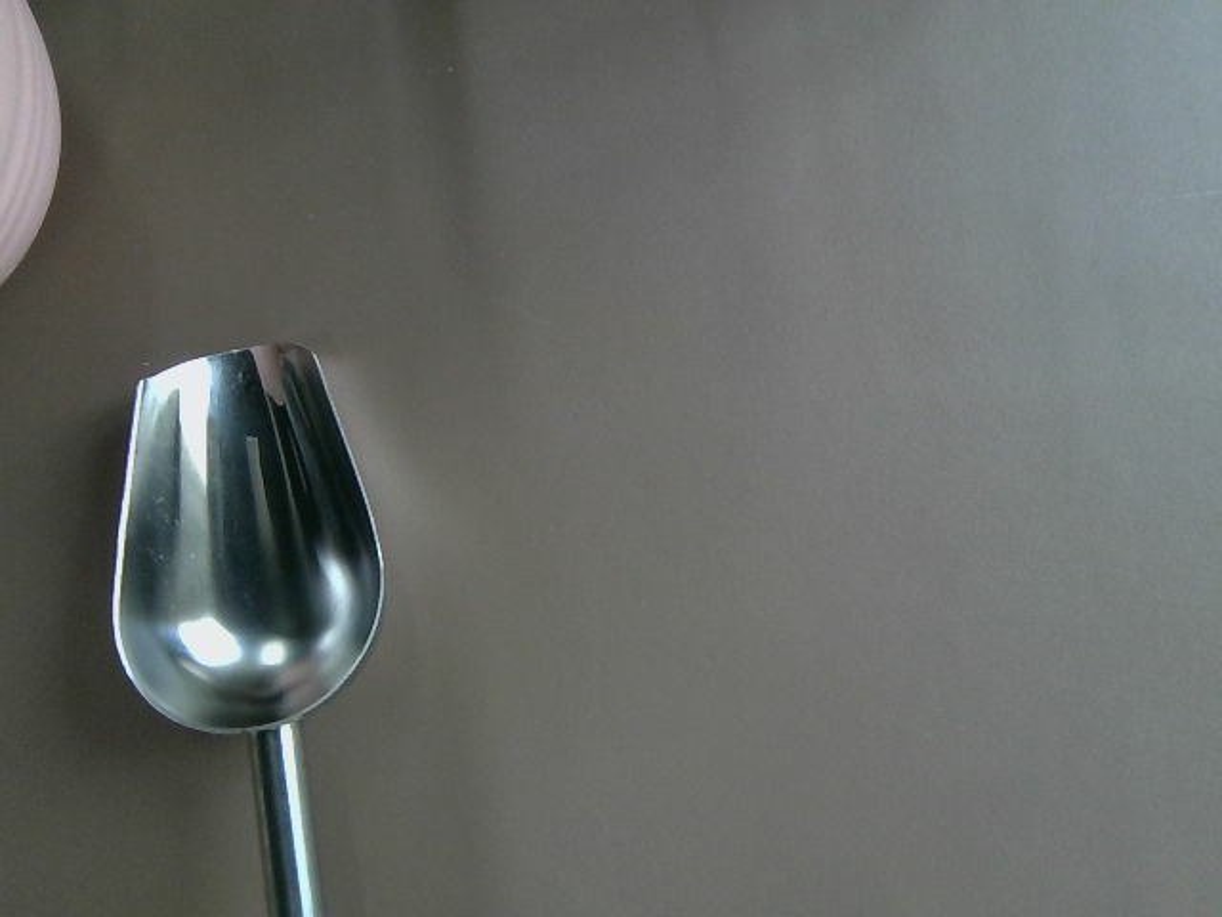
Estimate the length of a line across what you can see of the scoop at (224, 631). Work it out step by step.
True span ~ 9.2 cm
Endpoints: (113, 631), (377, 631)
Span in pixels = 377 - 113 = 264 px
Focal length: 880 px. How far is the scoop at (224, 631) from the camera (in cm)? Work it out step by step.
Distance from the camera = focal length * true span / span in pixels = 880 * 9.2 / 264 = 30.7 cm
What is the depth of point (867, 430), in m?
0.360
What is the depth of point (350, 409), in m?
0.357
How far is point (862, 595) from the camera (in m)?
0.358
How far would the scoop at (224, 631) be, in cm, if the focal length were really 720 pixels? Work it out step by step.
Distance from the camera = focal length * true span / span in pixels = 720 * 9.2 / 264 = 25.1 cm
